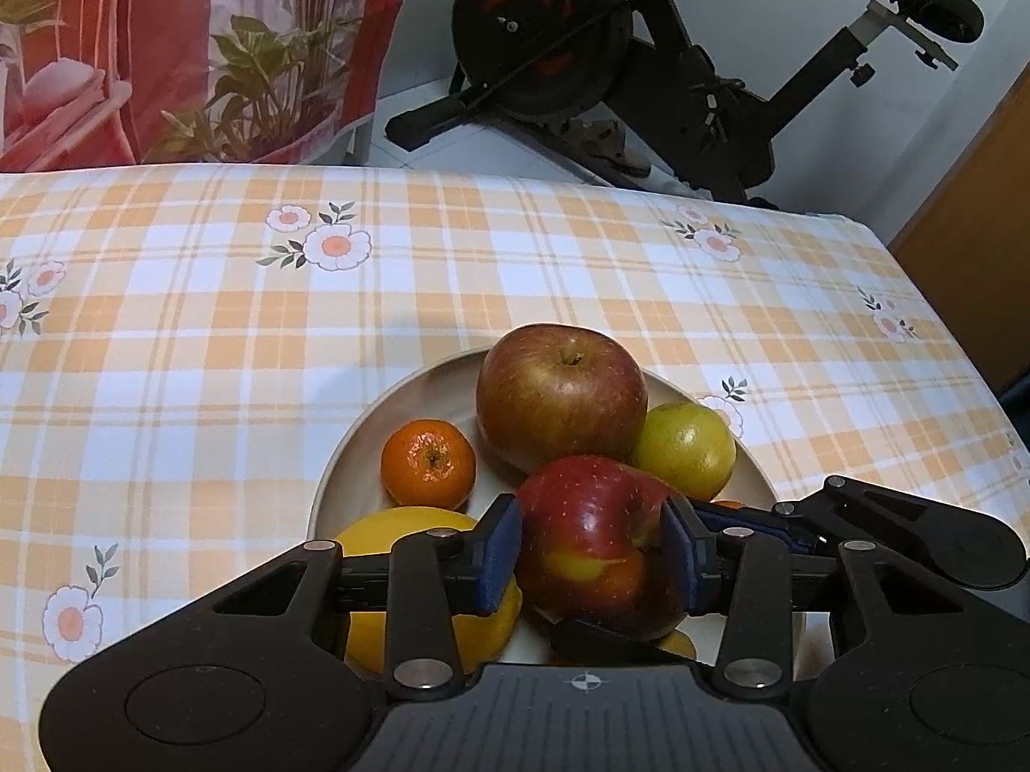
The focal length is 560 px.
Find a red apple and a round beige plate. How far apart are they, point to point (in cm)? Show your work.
Red apple: pixel (559, 391), depth ≈ 19.6 cm
Round beige plate: pixel (351, 492), depth ≈ 18.2 cm
Gap across the image ≈ 8.1 cm
Depth gap = 19.6 − 18.2 = 1.4 cm
Distance = √(gap across the image² + depth gap²) = √(8.1² + 1.4²) = 8.2 cm
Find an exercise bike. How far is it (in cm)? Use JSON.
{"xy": [547, 46], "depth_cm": 108.5}
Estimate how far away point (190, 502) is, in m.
0.175
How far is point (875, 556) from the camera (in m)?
0.087
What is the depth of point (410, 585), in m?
0.083
